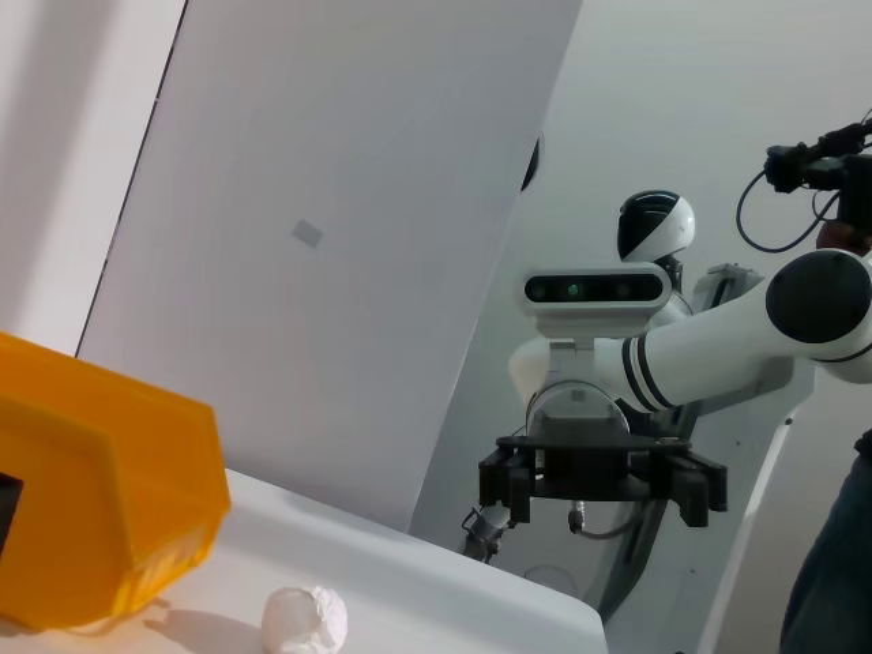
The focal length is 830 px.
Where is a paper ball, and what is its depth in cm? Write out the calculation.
Pixel: (304, 621)
Endpoints: (262, 619), (346, 619)
Span in pixels = 346 - 262 = 84 px
Actual span ≈ 5.2 cm
Distance from the camera = focal length · actual span / span in pixels = 830 · 5.2 / 84 = 51.4 cm
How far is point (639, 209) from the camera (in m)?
2.101
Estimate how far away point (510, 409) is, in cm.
240.4
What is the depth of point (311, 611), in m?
0.497
